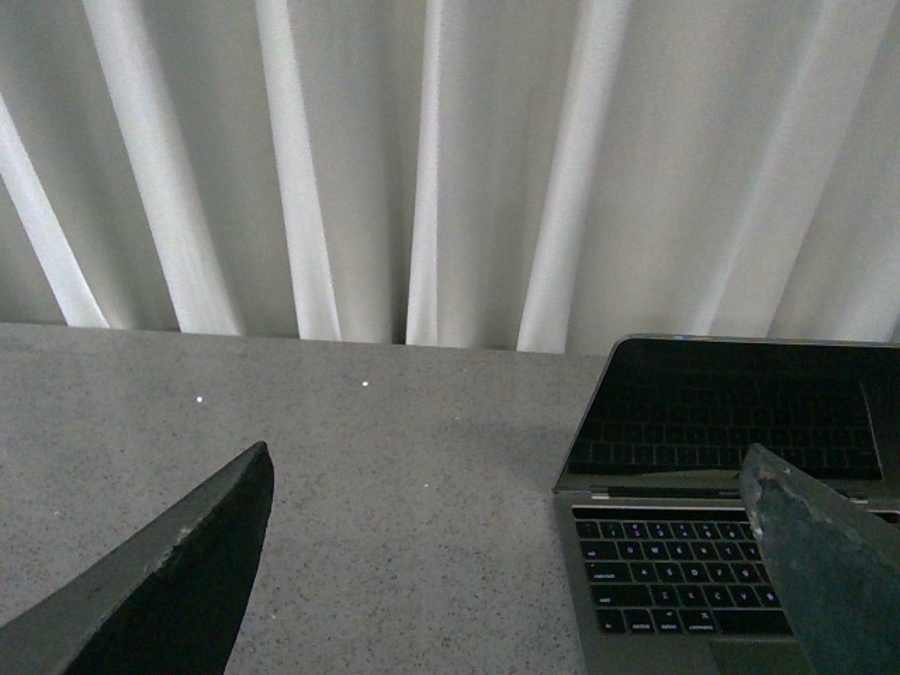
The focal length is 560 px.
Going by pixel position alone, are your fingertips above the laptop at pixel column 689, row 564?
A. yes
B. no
A
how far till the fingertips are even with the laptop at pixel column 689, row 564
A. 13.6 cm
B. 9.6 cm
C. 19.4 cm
C
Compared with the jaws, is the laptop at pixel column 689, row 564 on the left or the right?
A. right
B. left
A
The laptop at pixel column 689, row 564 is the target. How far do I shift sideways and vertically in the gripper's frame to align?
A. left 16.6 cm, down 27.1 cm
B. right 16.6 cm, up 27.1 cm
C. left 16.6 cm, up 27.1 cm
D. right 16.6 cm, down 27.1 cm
D
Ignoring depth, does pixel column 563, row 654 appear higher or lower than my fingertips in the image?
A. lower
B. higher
A
